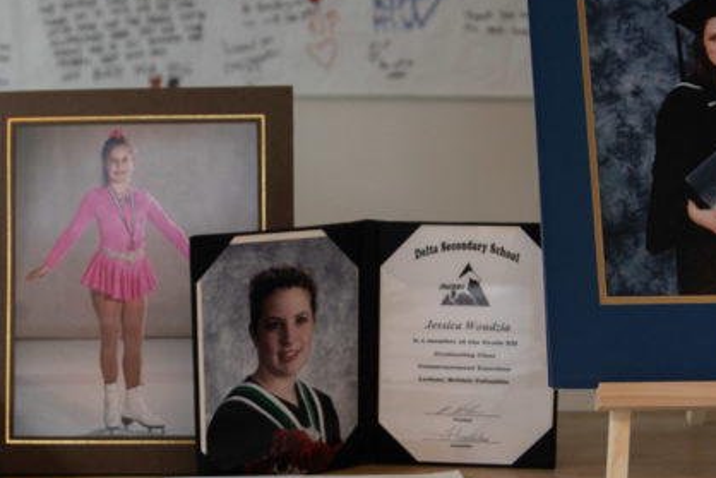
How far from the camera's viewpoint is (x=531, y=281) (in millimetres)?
1059

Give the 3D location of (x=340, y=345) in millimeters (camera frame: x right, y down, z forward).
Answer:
(-19, 112, 1044)

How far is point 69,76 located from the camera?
62.1 inches

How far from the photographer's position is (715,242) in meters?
0.95

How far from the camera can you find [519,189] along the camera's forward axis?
1.58 m

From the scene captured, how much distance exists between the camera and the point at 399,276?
1.07 m

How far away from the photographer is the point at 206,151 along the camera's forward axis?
3.51 feet

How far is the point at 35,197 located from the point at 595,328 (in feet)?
1.93

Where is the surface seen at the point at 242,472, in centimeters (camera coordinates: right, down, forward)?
(-12, 24, 101)

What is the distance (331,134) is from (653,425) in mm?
656

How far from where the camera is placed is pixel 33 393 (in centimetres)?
103

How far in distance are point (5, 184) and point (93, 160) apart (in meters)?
0.10

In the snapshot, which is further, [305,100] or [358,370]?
[305,100]

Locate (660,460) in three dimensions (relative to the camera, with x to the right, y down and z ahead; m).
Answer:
(0.34, 0.25, 1.11)

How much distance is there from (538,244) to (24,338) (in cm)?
55

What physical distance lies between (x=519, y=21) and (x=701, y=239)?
69cm

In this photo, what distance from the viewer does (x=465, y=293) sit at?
1062 mm

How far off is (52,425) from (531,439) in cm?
51

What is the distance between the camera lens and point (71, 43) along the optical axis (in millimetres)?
1572

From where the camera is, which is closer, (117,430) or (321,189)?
(117,430)
